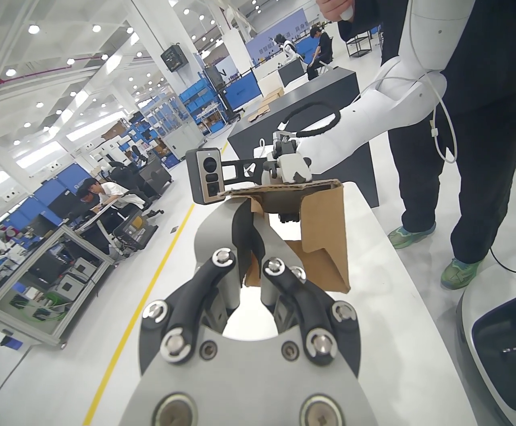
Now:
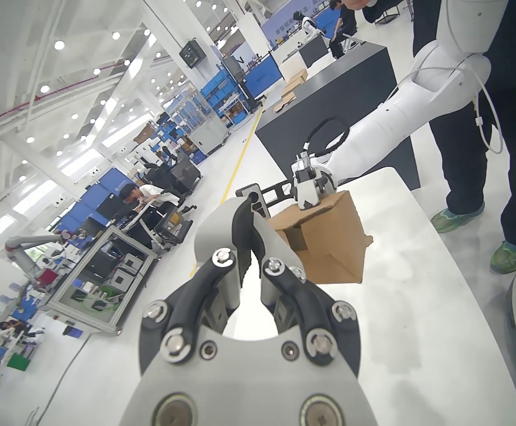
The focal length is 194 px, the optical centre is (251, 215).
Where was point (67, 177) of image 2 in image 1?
[23, 169]
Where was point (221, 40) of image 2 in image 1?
[205, 50]
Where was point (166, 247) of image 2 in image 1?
[125, 253]
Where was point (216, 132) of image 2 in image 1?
[191, 137]
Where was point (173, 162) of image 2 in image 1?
[143, 163]
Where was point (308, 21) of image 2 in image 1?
[289, 44]
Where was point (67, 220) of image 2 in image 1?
[16, 217]
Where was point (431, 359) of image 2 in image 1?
[387, 375]
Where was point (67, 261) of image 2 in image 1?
[10, 262]
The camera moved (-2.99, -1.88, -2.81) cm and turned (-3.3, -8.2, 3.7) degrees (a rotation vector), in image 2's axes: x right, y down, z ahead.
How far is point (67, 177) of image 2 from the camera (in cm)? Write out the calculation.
Match in image 1: (23, 169)
Lens distortion: too large to triangulate
Depth by eye ≈ 528.6 cm
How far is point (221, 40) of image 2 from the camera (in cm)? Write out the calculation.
Match in image 1: (205, 50)
Lens distortion: too large to triangulate
Depth by eye ≈ 557.3 cm
